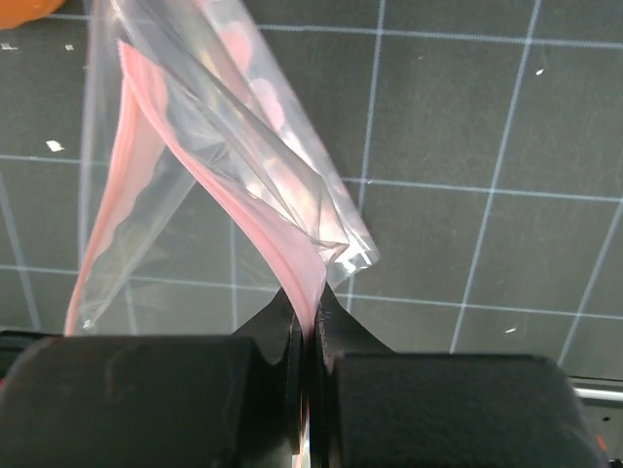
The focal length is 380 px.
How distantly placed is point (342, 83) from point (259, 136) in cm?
7.5

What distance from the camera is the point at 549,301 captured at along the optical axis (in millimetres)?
341

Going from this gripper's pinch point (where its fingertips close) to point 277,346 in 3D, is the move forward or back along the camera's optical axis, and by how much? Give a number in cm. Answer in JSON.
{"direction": "back", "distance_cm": 7.5}

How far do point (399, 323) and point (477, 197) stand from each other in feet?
0.444

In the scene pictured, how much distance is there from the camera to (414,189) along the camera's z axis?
1.018ft

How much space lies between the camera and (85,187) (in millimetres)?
328

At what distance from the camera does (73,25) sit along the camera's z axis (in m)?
0.280

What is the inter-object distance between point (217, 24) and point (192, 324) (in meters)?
0.266

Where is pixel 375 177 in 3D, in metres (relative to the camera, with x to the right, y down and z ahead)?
(0.050, -0.045, 0.308)

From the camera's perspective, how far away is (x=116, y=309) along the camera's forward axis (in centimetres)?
37.4

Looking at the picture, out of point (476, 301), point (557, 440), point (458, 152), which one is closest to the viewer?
point (557, 440)

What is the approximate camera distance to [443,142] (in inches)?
11.60

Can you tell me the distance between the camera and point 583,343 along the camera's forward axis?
1.168ft

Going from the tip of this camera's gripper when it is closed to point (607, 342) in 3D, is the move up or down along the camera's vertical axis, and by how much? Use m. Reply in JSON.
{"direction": "down", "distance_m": 0.084}

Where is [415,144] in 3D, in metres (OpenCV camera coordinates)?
(0.080, -0.069, 0.297)

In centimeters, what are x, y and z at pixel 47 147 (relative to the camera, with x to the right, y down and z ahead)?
(-22.3, -7.2, 31.7)

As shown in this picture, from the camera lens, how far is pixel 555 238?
31.8cm

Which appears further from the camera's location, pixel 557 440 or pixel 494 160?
pixel 494 160

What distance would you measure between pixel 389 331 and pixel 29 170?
353mm

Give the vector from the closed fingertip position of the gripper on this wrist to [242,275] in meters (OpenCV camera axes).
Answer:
(-0.062, 0.020, 0.202)

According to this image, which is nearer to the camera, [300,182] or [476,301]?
[300,182]

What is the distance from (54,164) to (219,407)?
0.367 m

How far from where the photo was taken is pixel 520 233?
318 millimetres

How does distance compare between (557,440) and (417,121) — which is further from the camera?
(417,121)

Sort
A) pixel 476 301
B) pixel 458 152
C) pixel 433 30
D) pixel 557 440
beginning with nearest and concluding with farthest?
1. pixel 557 440
2. pixel 433 30
3. pixel 458 152
4. pixel 476 301

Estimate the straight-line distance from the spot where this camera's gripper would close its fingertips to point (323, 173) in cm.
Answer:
17.2

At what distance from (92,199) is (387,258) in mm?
264
